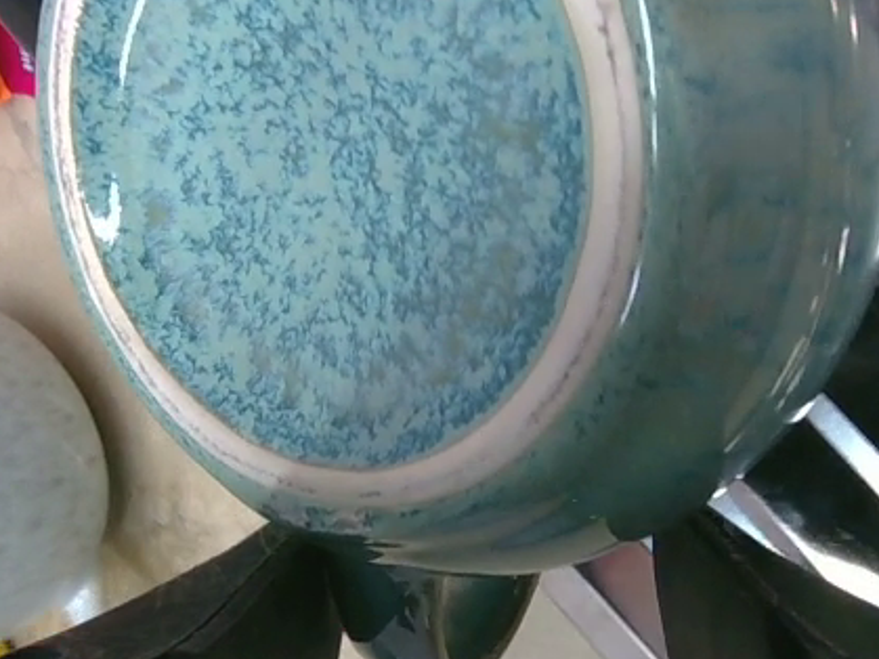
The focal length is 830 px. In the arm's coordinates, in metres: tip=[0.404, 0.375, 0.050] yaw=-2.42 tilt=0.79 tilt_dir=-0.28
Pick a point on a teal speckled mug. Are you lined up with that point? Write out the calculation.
Teal speckled mug: pixel (330, 187)
Spot straight below the gripper: (506, 508)
Gap right in the image ≈ 0.014 m (measured in the arm's xy plane; from this camera angle, the point appears left of the landing spot)
Gap up in the image ≈ 0.055 m
Image right, in the arm's axes = (cos(yaw), sin(yaw)) = (cos(-2.42), sin(-2.42)) = (-0.751, -0.661)
Image up, in the arm's axes = (-sin(yaw), cos(yaw)) = (0.661, -0.751)
Move = gap right × image right + gap up × image up = 0.014 × (-0.751, -0.661) + 0.055 × (0.661, -0.751) = (0.026, -0.051) m
New position = tip + move = (0.404, 0.375) + (0.026, -0.051) = (0.430, 0.324) m
Distance to move = √(0.026² + (-0.051)²) = 0.057 m
Lined up (within 0.02 m)? 0.057 ≥ 0.02, so no
